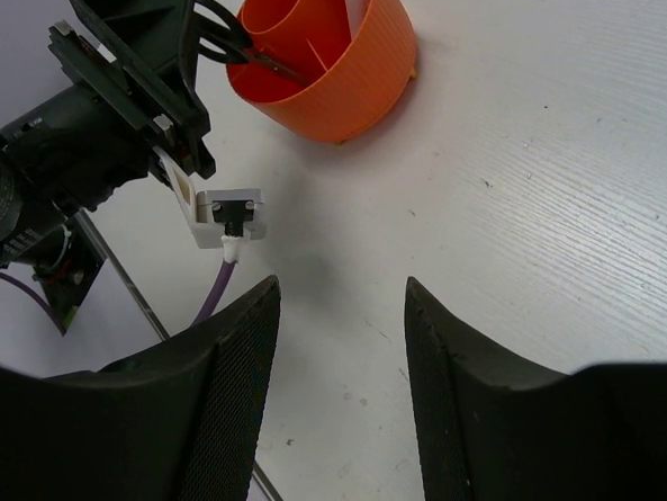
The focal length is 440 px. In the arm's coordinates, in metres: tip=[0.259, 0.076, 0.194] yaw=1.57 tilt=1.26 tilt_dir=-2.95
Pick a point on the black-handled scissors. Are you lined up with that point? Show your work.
Black-handled scissors: at (231, 38)
Where the gripper would land, going straight down: (486, 337)
Offset right in the picture: about -0.139 m
Offset up in the picture: about 0.213 m
Picture right, in the arm's axes = (cos(yaw), sin(yaw)) = (cos(1.57), sin(1.57)) = (0.001, 1.000)
Picture up, in the arm's axes = (-sin(yaw), cos(yaw)) = (-1.000, 0.001)
Move = offset right * picture right + offset up * picture up = -0.139 * (0.001, 1.000) + 0.213 * (-1.000, 0.001) = (-0.213, -0.139) m
Target = tip + move = (0.259, 0.076) + (-0.213, -0.139) = (0.046, -0.063) m
Length of the move = sqrt((-0.213)^2 + (-0.139)^2) = 0.254 m
Lined up (within 0.02 m)? 0.254 >= 0.02, so no
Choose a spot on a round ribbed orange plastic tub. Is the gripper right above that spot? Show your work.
Round ribbed orange plastic tub: at (351, 96)
Where the gripper would land, going straight down: (486, 337)
Offset right in the picture: about -0.067 m
Offset up in the picture: about 0.172 m
Picture right, in the arm's axes = (cos(yaw), sin(yaw)) = (cos(1.57), sin(1.57)) = (0.001, 1.000)
Picture up, in the arm's axes = (-sin(yaw), cos(yaw)) = (-1.000, 0.001)
Move = offset right * picture right + offset up * picture up = -0.067 * (0.001, 1.000) + 0.172 * (-1.000, 0.001) = (-0.172, -0.067) m
Target = tip + move = (0.259, 0.076) + (-0.172, -0.067) = (0.087, 0.009) m
Length of the move = sqrt((-0.172)^2 + (-0.067)^2) = 0.185 m
Lined up (within 0.02 m)? 0.185 >= 0.02, so no
